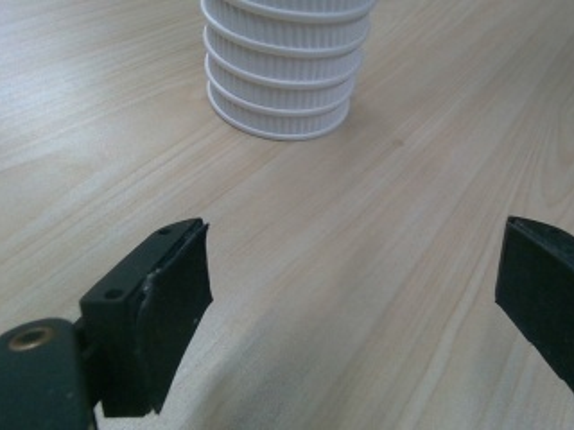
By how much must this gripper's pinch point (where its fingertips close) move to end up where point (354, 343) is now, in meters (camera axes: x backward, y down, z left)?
(-0.024, 0.038, -0.006)

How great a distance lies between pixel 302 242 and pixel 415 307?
0.169 ft

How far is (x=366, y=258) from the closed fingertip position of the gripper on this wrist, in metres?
0.050

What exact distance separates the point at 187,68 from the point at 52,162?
0.092 m

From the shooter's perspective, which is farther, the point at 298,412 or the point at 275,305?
the point at 275,305

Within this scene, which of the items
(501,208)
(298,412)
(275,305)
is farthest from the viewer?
(501,208)

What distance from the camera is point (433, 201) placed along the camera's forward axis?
0.183m

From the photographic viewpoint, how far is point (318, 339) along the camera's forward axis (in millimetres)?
136

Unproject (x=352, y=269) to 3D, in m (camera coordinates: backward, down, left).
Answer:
(-0.155, 0.022, -0.027)

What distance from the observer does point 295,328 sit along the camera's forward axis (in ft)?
0.453

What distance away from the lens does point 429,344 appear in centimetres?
13.8

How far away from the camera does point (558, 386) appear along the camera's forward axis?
13.3cm

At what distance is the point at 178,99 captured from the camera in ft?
0.689

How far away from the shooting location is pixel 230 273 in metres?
0.150

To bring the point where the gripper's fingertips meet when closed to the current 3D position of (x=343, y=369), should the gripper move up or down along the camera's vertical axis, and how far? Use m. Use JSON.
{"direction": "down", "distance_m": 0.045}

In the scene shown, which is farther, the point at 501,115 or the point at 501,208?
the point at 501,115

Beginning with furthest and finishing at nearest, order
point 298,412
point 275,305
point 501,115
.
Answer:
point 501,115 > point 275,305 > point 298,412

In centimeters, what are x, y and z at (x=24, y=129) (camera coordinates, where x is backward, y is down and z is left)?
(-18.4, -3.9, 11.8)

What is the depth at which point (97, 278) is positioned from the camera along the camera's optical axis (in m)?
0.144

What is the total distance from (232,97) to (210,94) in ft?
0.077

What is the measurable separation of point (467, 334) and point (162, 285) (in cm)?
11.8

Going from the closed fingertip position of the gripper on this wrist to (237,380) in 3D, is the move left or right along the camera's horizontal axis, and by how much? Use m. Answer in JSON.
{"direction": "left", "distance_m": 0.034}

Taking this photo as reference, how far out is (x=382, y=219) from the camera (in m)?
0.172

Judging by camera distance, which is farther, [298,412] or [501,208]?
[501,208]

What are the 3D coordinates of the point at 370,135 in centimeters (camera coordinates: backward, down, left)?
(-20.8, -4.3, -4.5)

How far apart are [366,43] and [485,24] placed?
5.06 inches
